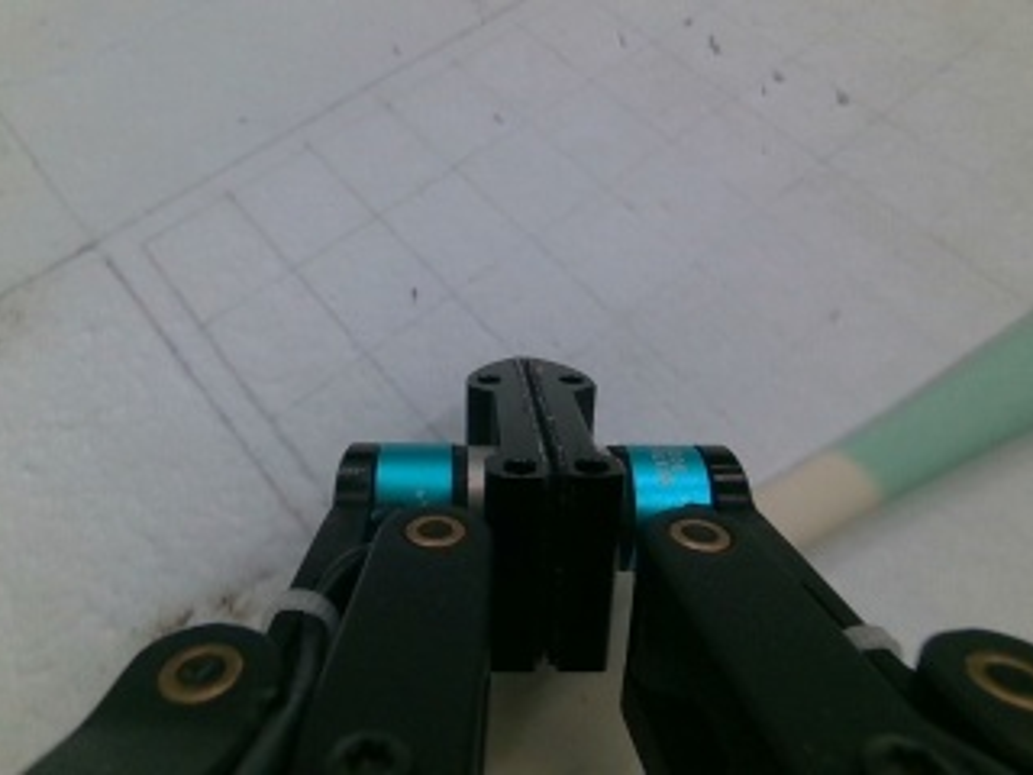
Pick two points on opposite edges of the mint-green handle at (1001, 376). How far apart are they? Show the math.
True size ~ 1.5 cm
Opposite edges: (985, 346), (1027, 426)
Size in the image = sqrt((1027 - 985)**2 + (426 - 346)**2) = 90 px
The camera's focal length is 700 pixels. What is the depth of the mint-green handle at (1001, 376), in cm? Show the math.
Depth = focal length * true size / size in the image = 700 * 1.5 / 90 = 11.7 cm
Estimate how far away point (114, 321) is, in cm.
12.7
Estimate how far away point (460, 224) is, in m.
0.137
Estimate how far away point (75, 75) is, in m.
0.157
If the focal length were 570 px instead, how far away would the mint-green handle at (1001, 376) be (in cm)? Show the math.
Depth = focal length * true size / size in the image = 570 * 1.5 / 90 = 9.5 cm
